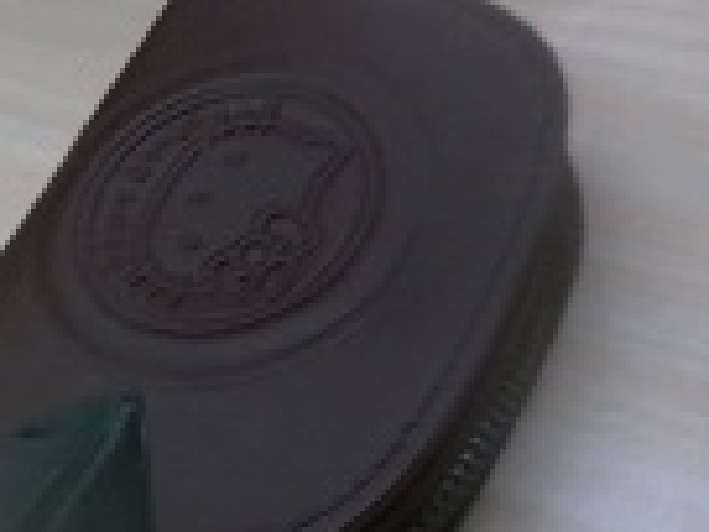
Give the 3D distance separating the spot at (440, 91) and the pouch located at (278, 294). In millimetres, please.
Straight line: 42 millimetres.
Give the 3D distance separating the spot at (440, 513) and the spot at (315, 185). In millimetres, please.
Straight line: 53 millimetres.
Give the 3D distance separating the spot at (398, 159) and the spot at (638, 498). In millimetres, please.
Straight line: 61 millimetres.
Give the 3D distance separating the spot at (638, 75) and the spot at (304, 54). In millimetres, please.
Straight line: 60 millimetres.
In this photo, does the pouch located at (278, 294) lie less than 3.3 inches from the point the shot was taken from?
No.
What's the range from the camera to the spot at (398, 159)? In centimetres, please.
Estimated at 17.1 centimetres.
